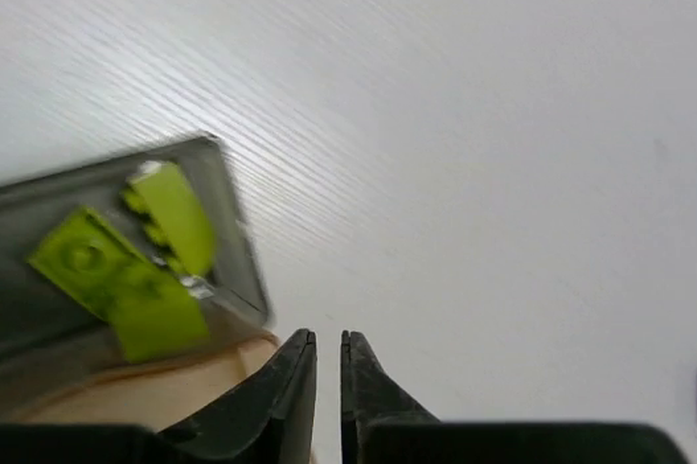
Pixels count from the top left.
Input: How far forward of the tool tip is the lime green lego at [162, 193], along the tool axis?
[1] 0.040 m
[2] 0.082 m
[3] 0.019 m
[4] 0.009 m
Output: 2
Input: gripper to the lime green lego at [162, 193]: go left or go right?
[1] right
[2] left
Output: 2
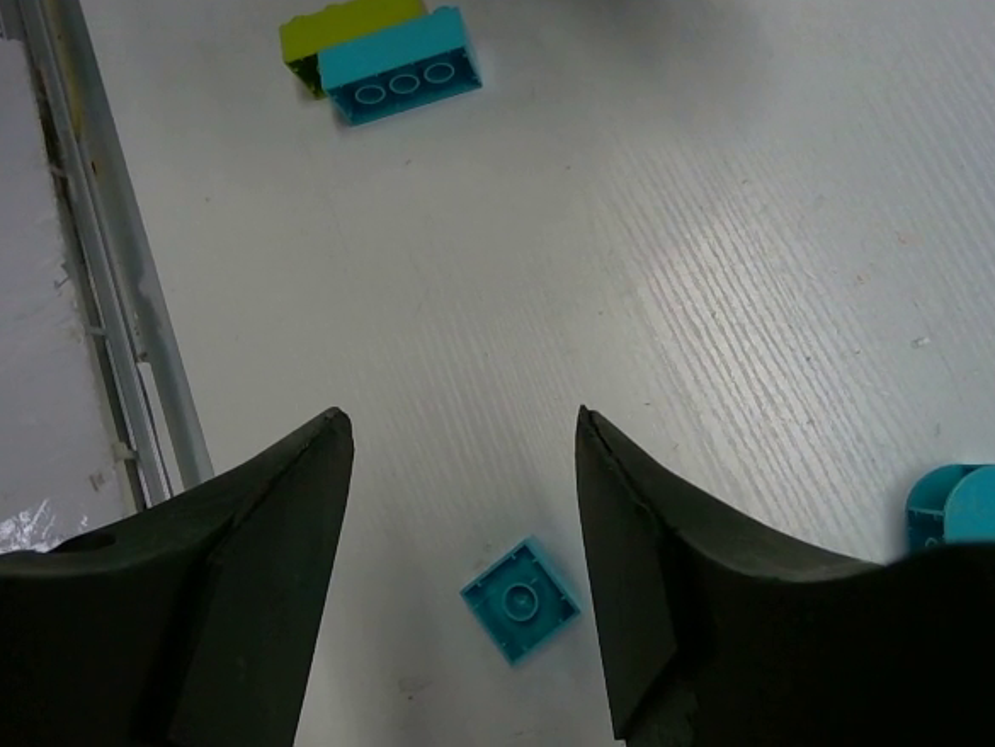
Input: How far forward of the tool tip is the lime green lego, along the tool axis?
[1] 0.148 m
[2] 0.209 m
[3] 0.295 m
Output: 2
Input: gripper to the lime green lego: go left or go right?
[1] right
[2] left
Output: 2
